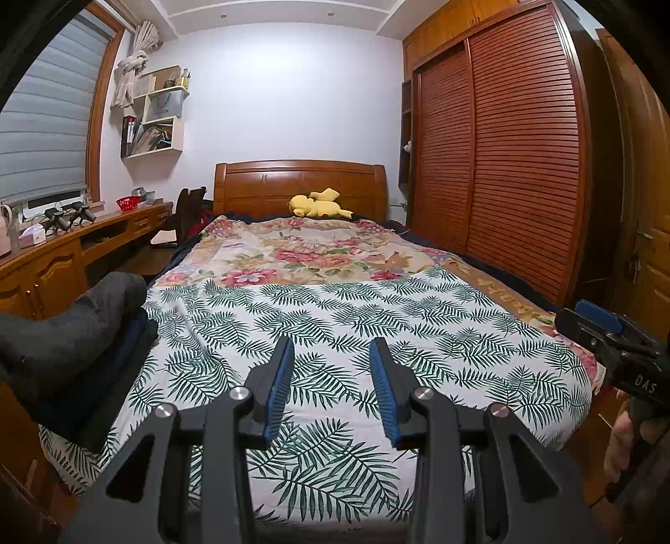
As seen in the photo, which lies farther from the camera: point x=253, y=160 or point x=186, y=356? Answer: point x=253, y=160
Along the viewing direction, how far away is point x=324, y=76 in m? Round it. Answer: 1.8 m
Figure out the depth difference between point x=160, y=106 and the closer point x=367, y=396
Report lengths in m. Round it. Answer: 1.0 m
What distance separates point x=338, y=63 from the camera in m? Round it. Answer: 1.7 m
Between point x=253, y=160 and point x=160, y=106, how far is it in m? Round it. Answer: 1.0 m
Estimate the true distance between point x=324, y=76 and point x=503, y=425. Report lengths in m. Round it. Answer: 2.5 m
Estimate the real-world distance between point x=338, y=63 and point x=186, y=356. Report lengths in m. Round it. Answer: 2.5 m
